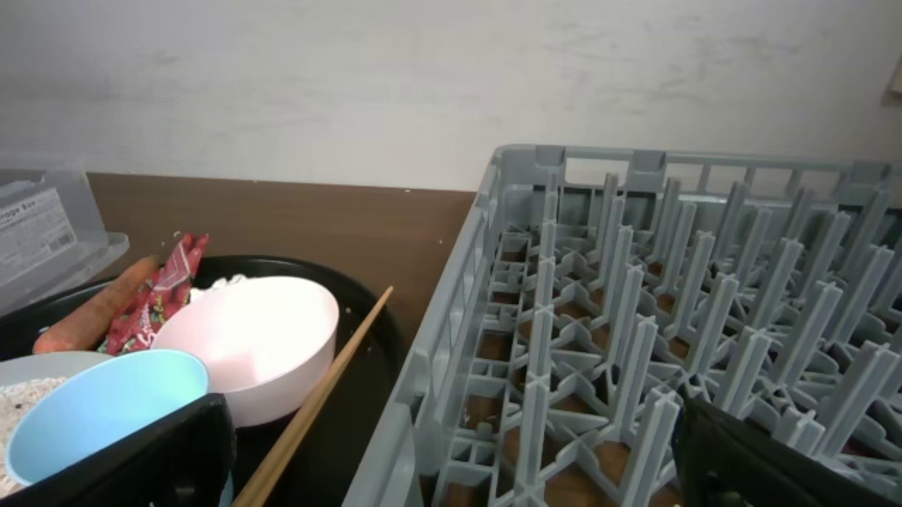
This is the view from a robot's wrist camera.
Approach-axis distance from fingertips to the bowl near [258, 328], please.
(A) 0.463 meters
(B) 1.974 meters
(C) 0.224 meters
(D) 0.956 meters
C
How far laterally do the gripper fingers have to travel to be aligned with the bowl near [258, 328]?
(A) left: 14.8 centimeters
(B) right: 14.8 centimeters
A
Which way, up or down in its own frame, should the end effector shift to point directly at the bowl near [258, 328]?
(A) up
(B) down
B
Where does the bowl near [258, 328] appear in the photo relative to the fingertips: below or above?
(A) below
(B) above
B
